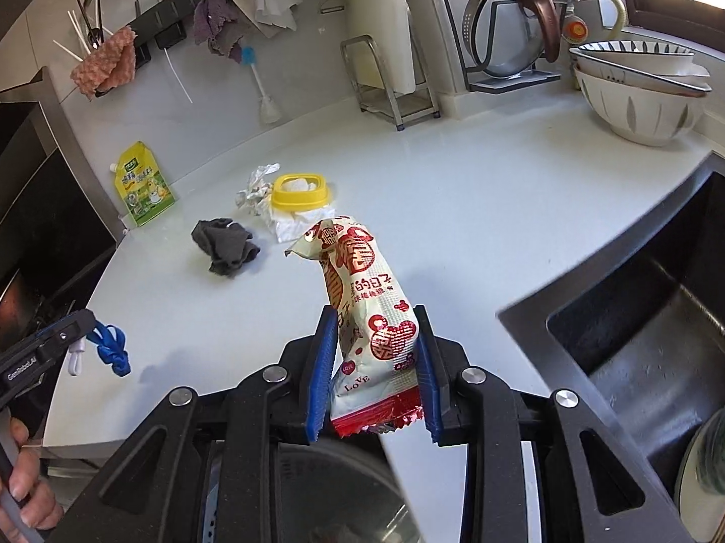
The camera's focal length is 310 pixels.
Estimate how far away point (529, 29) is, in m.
0.340
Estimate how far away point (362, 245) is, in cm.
13.0
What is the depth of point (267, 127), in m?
0.626
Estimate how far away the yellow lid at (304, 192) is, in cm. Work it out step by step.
Real span ≈ 6.6 cm
Opposite edges: (272, 192), (328, 192)
Apparent span = 328 - 272 = 56 px
Depth = focal length · real span / apparent span = 310 · 6.6 / 56 = 36.5 cm
